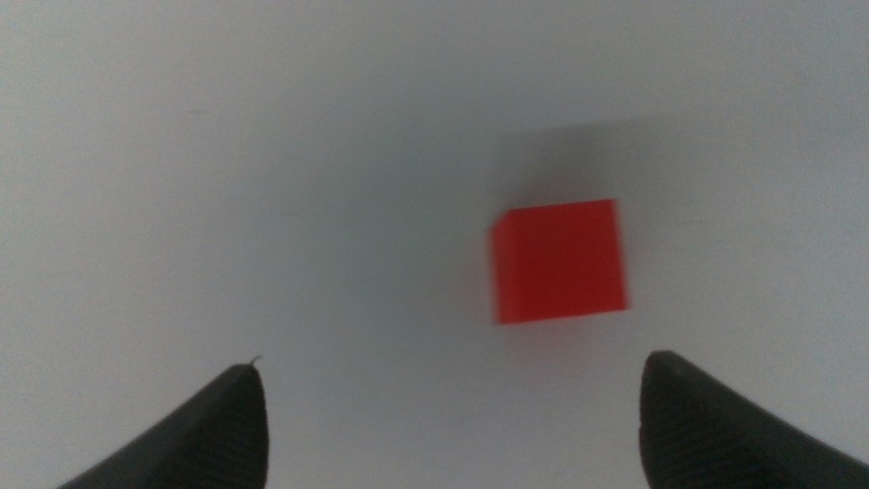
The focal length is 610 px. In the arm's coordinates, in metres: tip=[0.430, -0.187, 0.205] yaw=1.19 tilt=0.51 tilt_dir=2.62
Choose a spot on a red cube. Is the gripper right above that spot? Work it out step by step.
Red cube: at (560, 269)
Going straight down, the gripper lands at: (421, 352)
Error right in the image ~ 0.058 m
Error up in the image ~ 0.034 m
Image right, in the arm's axes = (cos(yaw), sin(yaw)) = (cos(1.19), sin(1.19)) = (0.372, 0.928)
Image up, in the arm's axes = (-sin(yaw), cos(yaw)) = (-0.928, 0.372)
Move = error right * image right + error up * image up = 0.058 * (0.372, 0.928) + 0.034 * (-0.928, 0.372) = (-0.010, 0.066) m
Goal = tip + move = (0.430, -0.187) + (-0.010, 0.066) = (0.420, -0.121) m
Distance to move = sqrt((-0.010)**2 + 0.066**2) = 0.067 m
Lined up (within 0.02 m)? 0.067 >= 0.02, so no
